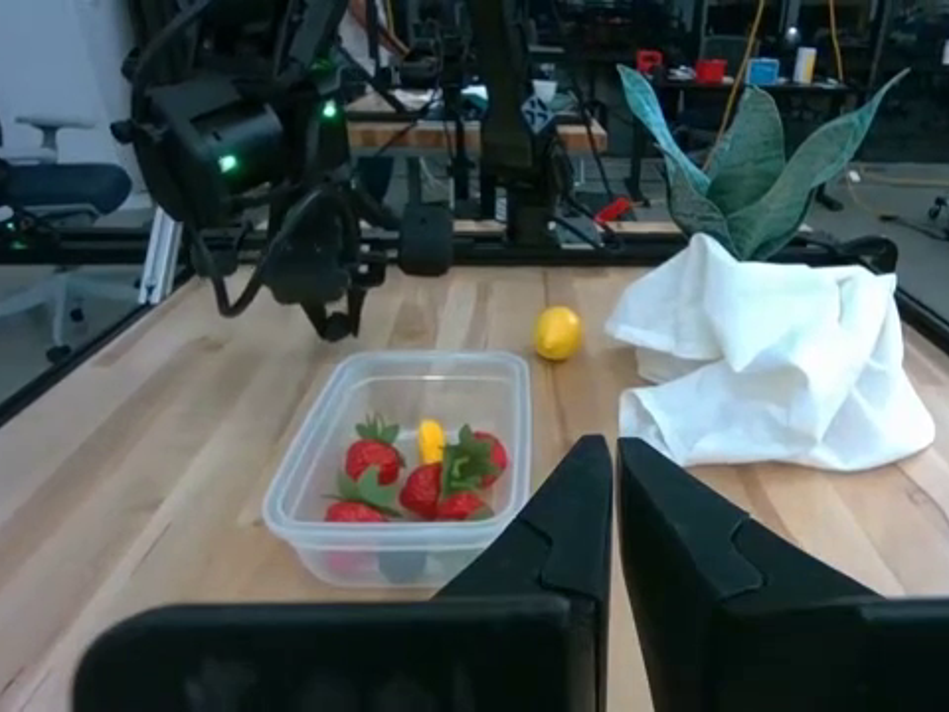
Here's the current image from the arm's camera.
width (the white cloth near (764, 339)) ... 125 mm
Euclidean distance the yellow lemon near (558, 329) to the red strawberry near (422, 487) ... 211 mm
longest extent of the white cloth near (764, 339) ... 180 mm
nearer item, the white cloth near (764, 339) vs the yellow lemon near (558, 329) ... the white cloth
